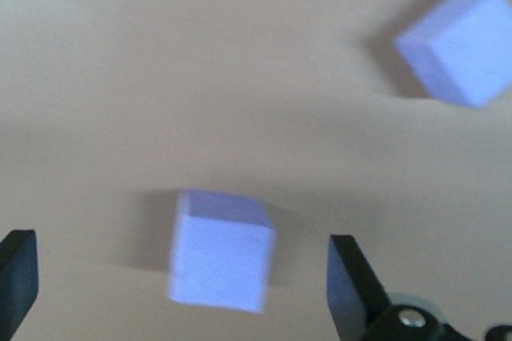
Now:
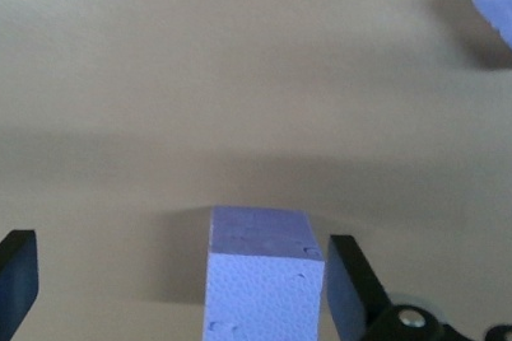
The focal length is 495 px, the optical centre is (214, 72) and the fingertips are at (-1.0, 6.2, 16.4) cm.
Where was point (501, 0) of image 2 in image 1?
[414, 45]
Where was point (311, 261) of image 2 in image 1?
[264, 228]
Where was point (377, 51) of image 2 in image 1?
[323, 75]
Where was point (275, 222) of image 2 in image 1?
[235, 203]
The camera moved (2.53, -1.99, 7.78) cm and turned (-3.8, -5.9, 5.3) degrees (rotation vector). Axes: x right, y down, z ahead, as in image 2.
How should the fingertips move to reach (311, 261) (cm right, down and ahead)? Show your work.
Same point in image 1: (264, 228)
Lens distortion: small
With the camera's turn undone = (264, 228) rotated by (3.8, 5.9, -5.3) degrees = (328, 187)
Parallax in y = 187 − 261 = -74 px
Pixels from centre = 187 − 72 = 115 px
Depth = (focal length × move down − pixels from centre × move ahead) / parallax = (495 × (-1.99) − 115 × 7.78) / (-74) = (-985.05 − 894.7) / (-74) = -1879.75 / (-74) = 25.4 cm
Right of the camera = (x − centre x) × depth / focal length = (311 − 214) × 25.4 / 495 = 5.0 cm
Down from the camera = (y − centre y) × depth / focal length = (261 − 72) × 25.4 / 495 = 9.7 cm
From the fingertips = (right, down, depth) − fingertips = (5.0, 9.7, 25.4) − (-1.0, 6.2, 16.4) = (6.0, 3.5, 9.0) cm
Between the fingers? no
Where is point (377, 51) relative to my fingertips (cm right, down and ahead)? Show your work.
Same point in image 1: (323, 75)
Lens distortion: small
With the camera's turn undone = (323, 75) rotated by (3.8, 5.9, -5.3) degrees = (376, 29)
Parallax in y = 29 − 51 = -22 px
Pixels from centre = 29 − 72 = -43 px
Depth = (focal length × move down − pixels from centre × move ahead) / parallax = (495 × (-1.99) − (-43) × 7.78) / (-22) = (-985.05 − (-334.54)) / (-22) = -650.51 / (-22) = 29.6 cm
Right of the camera = (x − centre x) × depth / focal length = (377 − 214) × 29.6 / 495 = 9.7 cm
Down from the camera = (y − centre y) × depth / focal length = (51 − 72) × 29.6 / 495 = -1.3 cm
From the fingertips = (right, down, depth) − fingertips = (9.7, -1.3, 29.6) − (-1.0, 6.2, 16.4) = (10.7, -7.5, 13.2) cm
Between the fingers? no
